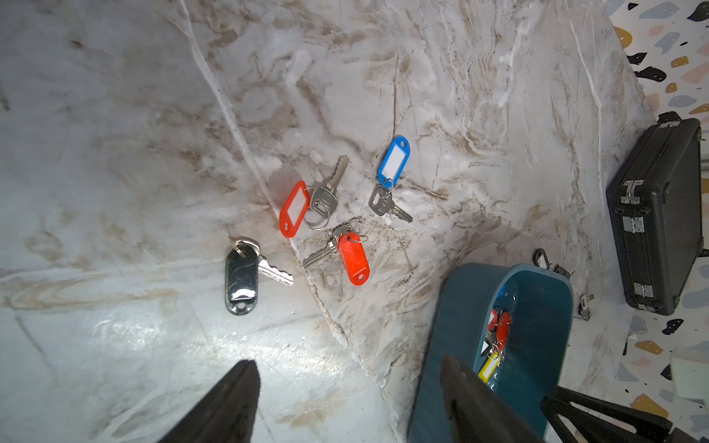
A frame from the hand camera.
<question>Which is closer to the manipulator's fingertips, the blue-tagged key at (393, 161) or the black-tagged key at (240, 276)?
(A) the blue-tagged key
(B) the black-tagged key</question>
<answer>(B) the black-tagged key</answer>
